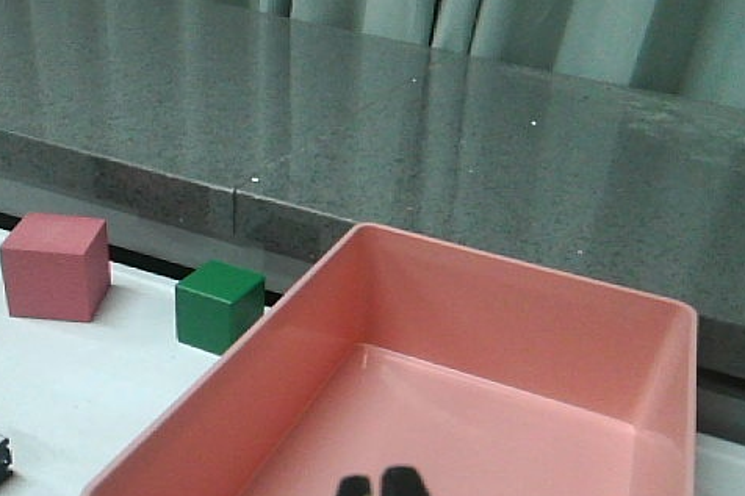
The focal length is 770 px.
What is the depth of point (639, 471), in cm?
48.5
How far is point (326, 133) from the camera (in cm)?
74.4
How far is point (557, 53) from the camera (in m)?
1.142
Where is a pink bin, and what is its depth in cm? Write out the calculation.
Pixel: (161, 481)
Opposite edges: (130, 446), (693, 479)
Size in the image = √((693 - 130)² + (479 - 446)²) = 564 px
Real size ≈ 25.8 cm
Depth = focal length × real size / size in the image = 770 × 25.8 / 564 = 35.2 cm
